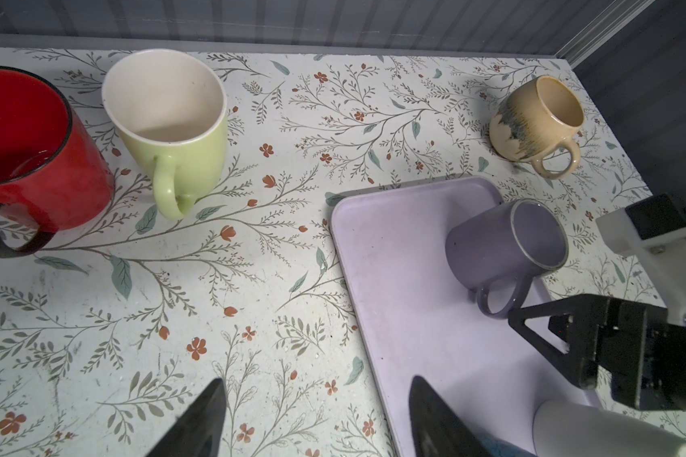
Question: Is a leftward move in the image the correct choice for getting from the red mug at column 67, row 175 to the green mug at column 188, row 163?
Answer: no

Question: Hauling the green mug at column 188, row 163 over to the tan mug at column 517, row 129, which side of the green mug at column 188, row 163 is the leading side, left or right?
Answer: right

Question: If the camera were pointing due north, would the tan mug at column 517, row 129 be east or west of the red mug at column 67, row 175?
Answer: east

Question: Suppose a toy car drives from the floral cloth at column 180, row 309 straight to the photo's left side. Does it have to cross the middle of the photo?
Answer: no

